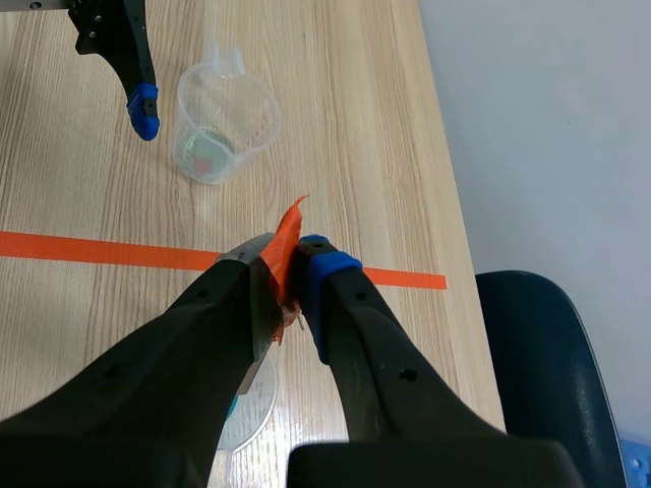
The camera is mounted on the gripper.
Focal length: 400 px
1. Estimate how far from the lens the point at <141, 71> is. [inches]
9.1 inches
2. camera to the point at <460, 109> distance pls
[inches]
37.8 inches
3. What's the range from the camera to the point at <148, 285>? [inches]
13.8 inches
